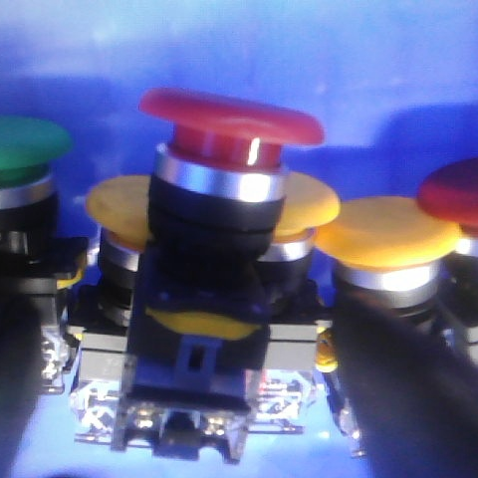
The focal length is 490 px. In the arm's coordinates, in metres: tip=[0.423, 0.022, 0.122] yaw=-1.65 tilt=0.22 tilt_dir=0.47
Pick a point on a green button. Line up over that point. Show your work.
Green button: at (1, 147)
Where the gripper would land: (183, 358)
Gap right in the image ≈ -0.044 m
Gap up in the image ≈ 0.048 m
Image right, in the arm's axes = (cos(yaw), sin(yaw)) = (cos(-1.65), sin(-1.65)) = (-0.079, -0.997)
Image up, in the arm's axes = (-sin(yaw), cos(yaw)) = (0.997, -0.079)
Move = gap right · image right + gap up · image up = -0.044 · (-0.079, -0.997) + 0.048 · (0.997, -0.079) = (0.051, 0.040) m
New position = tip + move = (0.423, 0.022) + (0.051, 0.040) = (0.474, 0.062) m
Distance to move = √(0.051² + 0.040²) = 0.065 m
Already lined up (within 0.02 m)? 0.065 ≥ 0.02, so no
